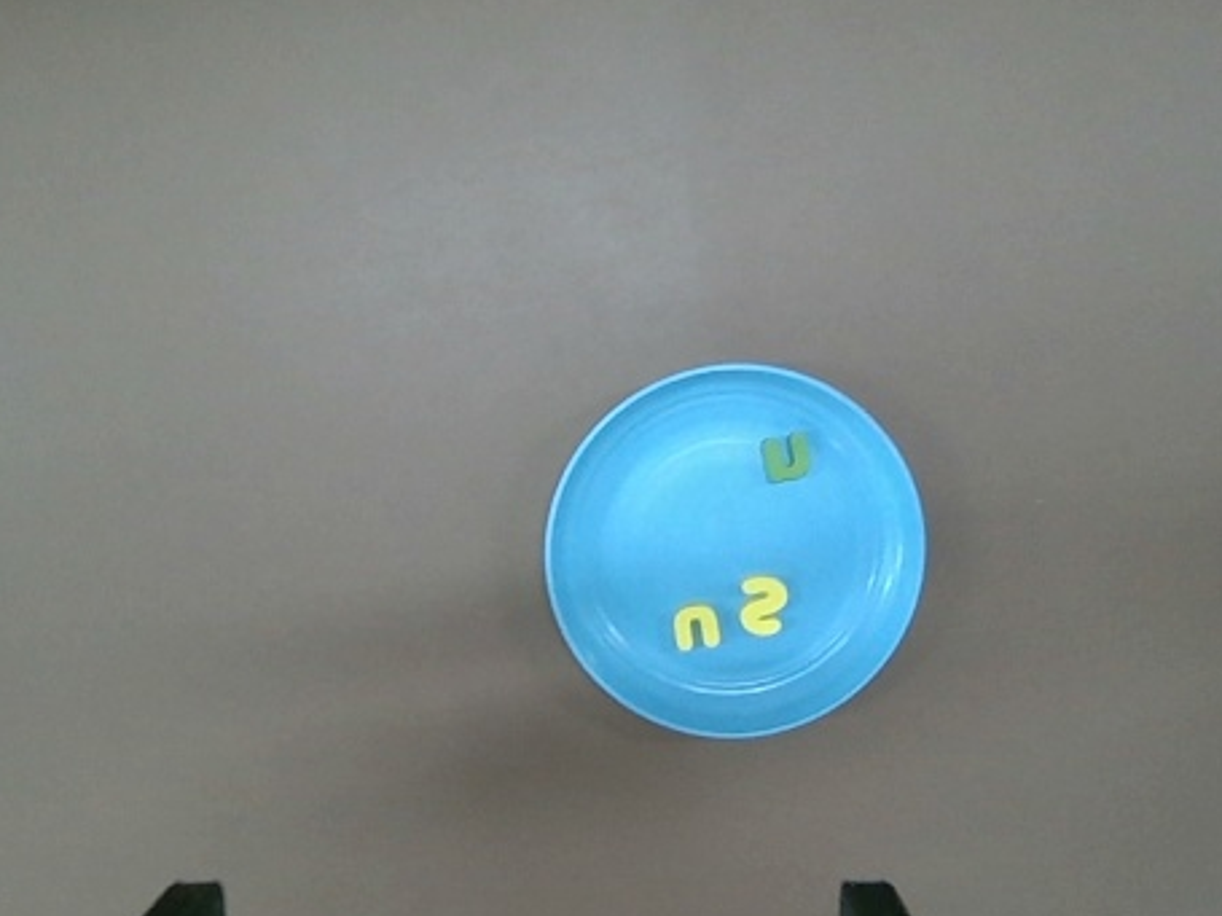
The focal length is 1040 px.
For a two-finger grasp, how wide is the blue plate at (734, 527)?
19.7 cm

